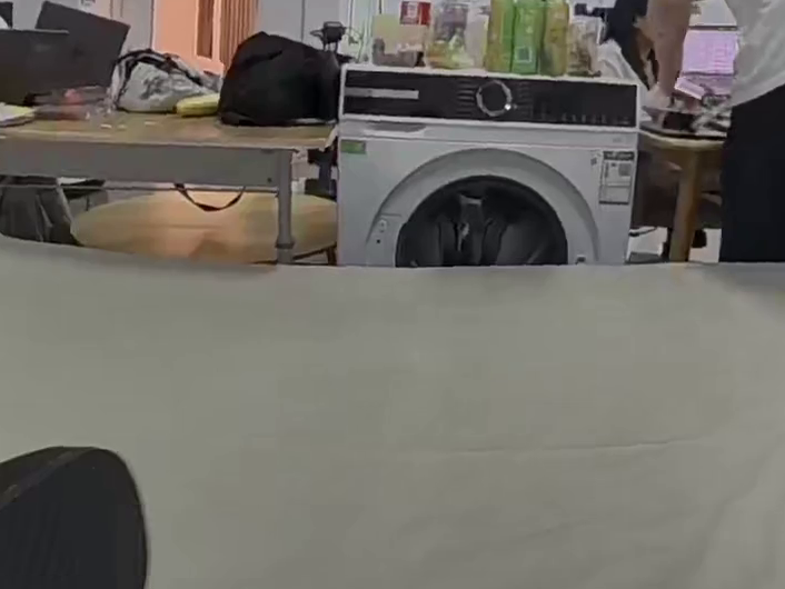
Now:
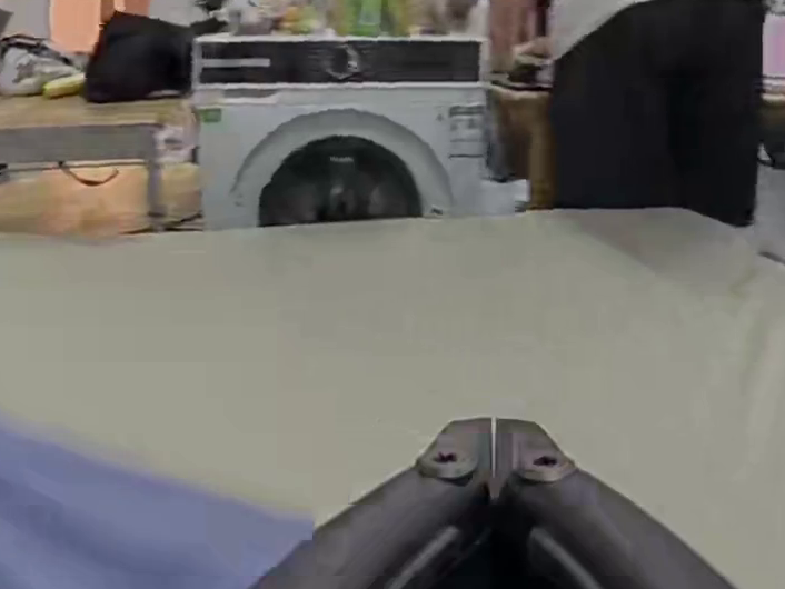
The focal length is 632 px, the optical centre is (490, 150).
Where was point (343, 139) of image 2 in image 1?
[488, 179]
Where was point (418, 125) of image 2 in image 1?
[569, 168]
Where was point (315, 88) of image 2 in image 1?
[464, 124]
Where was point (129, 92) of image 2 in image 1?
[267, 117]
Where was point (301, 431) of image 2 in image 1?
[543, 499]
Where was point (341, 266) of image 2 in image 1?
[521, 313]
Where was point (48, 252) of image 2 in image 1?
[187, 280]
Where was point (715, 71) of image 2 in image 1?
out of view
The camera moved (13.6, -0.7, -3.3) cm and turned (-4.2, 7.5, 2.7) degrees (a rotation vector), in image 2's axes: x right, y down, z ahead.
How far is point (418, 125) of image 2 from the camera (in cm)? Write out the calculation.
In image 1: (569, 168)
Lens distortion: small
Without the rotation = (569, 168) rotated by (4.2, -7.5, -2.7) degrees = (486, 120)
Parallax in x = 486 - 418 = 68 px
Pixels from centre = 486 - 490 = -4 px
Depth = (focal length * move right - pixels from centre * move ahead) / parallax = (632 * 13.6 - (-4) * (-3.3)) / 68 = (8595.2 - 13.2) / 68 = 8582 / 68 = 126.2 cm
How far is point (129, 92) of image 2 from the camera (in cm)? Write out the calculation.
In image 1: (267, 117)
Lens distortion: too large to triangulate
Depth by eye: about 105.4 cm
